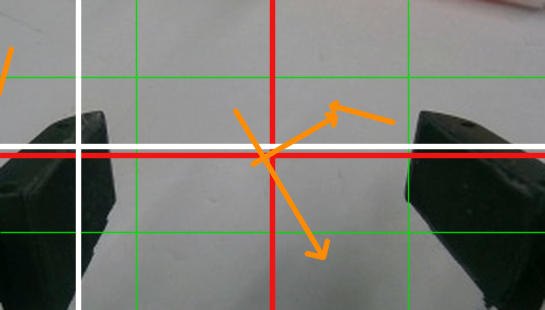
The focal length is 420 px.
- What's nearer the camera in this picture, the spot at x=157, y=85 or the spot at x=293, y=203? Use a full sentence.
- From the camera's viewpoint, the closer of the spot at x=157, y=85 and the spot at x=293, y=203 is the spot at x=293, y=203.
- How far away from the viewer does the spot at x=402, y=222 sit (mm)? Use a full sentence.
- By my estimate, the spot at x=402, y=222 is 131mm from the camera.
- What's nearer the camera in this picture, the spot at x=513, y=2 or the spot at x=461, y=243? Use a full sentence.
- Comparing the spot at x=513, y=2 with the spot at x=461, y=243, the nearer to the camera is the spot at x=461, y=243.
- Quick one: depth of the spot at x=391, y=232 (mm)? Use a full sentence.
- In camera coordinates, the spot at x=391, y=232 has a depth of 130mm.
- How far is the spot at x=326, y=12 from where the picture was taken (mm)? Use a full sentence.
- Measured from the camera, the spot at x=326, y=12 is 199mm away.
